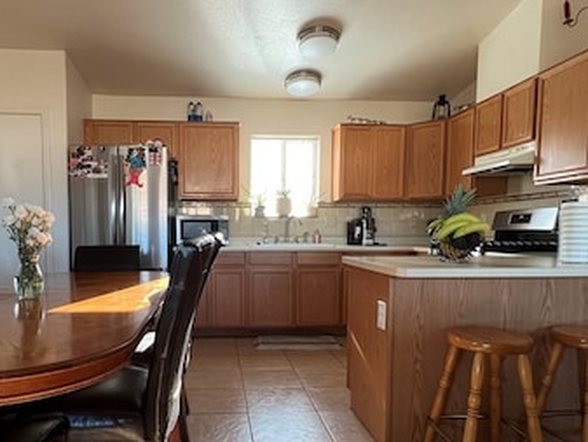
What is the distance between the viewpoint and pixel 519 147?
3.10m

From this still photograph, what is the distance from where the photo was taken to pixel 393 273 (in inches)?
74.7

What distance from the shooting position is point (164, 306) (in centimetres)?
124

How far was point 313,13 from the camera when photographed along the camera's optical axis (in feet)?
10.2

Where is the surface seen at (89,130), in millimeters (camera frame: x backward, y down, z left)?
(-3955, -820, 1902)

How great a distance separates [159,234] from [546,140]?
277cm

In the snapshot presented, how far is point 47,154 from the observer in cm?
345

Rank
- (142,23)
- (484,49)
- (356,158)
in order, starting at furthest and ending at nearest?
(356,158)
(484,49)
(142,23)

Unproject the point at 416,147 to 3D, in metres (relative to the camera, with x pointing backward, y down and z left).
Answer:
(-4.40, -0.66, -1.11)

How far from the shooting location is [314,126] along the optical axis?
4756mm

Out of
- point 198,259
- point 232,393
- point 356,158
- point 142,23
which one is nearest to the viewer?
point 198,259

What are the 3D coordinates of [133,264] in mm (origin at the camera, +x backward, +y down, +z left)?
(-2756, 293, 1062)

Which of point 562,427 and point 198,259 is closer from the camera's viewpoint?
point 198,259

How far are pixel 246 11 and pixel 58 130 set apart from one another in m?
1.76

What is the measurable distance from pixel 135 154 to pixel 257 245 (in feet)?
4.43

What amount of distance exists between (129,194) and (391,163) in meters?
2.45

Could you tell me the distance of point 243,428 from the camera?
2.12 metres

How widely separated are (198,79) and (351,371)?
2.92m

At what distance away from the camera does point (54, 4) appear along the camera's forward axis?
2.83 meters

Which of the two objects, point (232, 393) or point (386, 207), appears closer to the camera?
point (232, 393)

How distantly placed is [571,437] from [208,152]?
3.42 m

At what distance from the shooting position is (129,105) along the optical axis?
4.42 metres

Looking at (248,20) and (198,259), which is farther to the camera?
(248,20)
